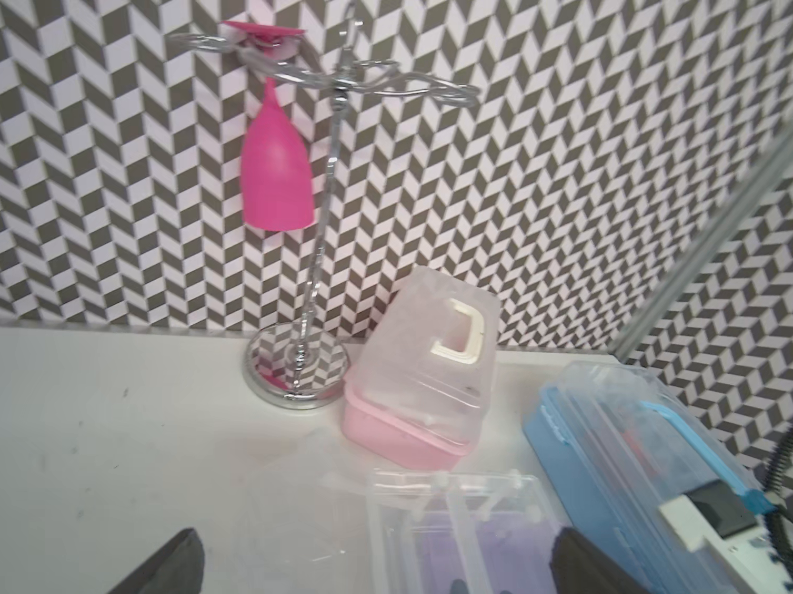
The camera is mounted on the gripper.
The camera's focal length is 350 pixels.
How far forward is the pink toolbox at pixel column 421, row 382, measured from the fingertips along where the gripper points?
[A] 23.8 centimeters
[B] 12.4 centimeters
A
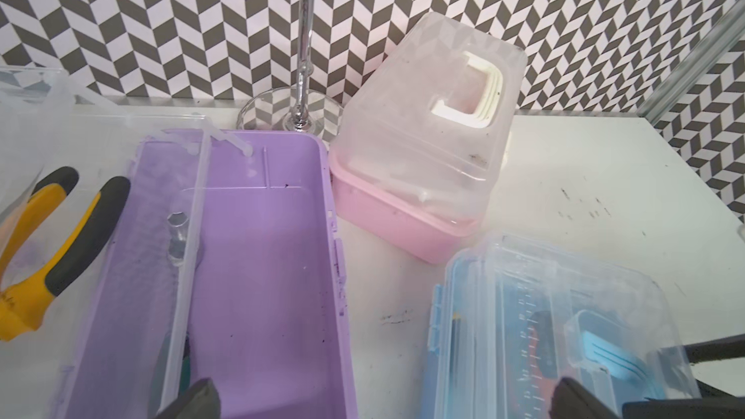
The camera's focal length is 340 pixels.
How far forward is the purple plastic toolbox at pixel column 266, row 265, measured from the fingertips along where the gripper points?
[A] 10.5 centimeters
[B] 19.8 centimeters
B
